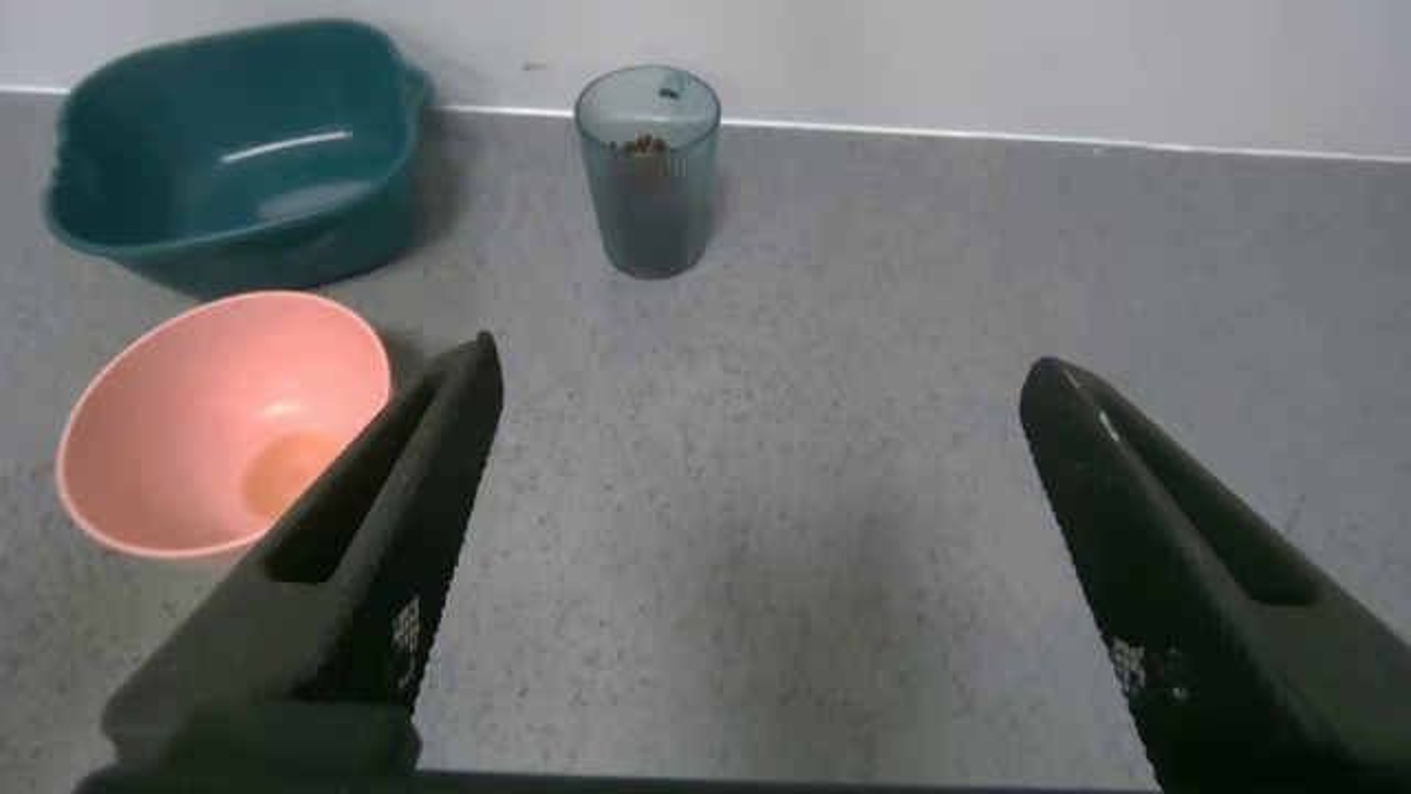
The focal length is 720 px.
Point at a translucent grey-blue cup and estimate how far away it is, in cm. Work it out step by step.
Position in the image: (649, 106)
Opposite edges: (648, 67), (648, 276)
Span in the image = 276 - 67 = 209 px
True span ~ 12.9 cm
Distance from the camera = focal length * true span / span in the image = 720 * 12.9 / 209 = 44.4 cm
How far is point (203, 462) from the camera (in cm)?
38.0
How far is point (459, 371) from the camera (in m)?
0.110
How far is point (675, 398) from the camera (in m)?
0.430
